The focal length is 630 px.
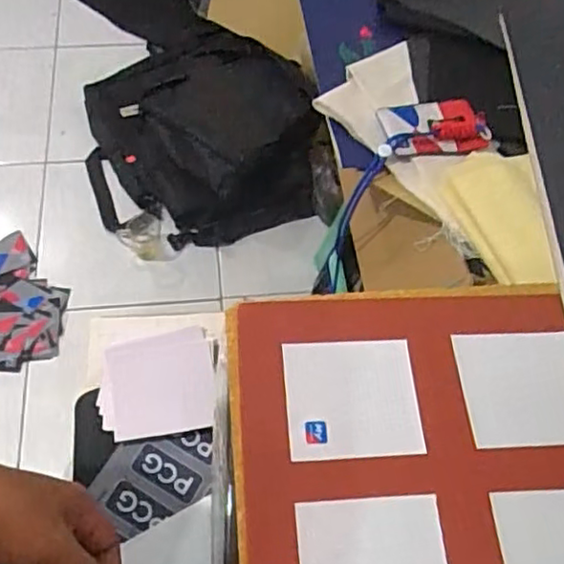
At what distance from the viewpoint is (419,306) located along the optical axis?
1.723 feet

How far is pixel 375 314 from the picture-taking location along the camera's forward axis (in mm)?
517

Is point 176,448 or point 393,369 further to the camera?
point 176,448

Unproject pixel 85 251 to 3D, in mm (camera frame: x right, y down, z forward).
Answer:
(-437, -67, 1393)

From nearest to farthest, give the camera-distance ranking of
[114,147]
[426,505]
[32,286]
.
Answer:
1. [426,505]
2. [32,286]
3. [114,147]

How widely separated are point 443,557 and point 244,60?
1.33 meters

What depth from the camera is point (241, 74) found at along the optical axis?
1501 millimetres

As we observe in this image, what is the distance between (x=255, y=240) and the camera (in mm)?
1412

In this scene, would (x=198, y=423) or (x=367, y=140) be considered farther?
(x=367, y=140)

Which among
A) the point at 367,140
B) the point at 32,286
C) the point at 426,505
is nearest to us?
the point at 426,505

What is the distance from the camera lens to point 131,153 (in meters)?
1.46

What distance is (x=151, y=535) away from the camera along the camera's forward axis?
1.846 ft

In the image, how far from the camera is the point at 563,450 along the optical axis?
48.0cm

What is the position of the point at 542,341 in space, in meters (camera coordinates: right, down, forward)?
(0.209, 0.048, 0.516)

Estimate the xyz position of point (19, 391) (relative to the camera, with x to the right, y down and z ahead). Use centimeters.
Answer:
(-52.1, 21.7, 124.7)

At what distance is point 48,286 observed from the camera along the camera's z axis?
1322 millimetres

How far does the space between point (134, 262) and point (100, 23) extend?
2.653ft

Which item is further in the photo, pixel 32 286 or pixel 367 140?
pixel 32 286

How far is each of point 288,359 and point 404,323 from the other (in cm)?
10.1

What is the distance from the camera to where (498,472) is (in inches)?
18.52

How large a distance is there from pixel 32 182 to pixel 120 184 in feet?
0.67

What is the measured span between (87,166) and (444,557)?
1263 millimetres

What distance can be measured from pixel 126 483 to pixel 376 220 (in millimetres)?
419
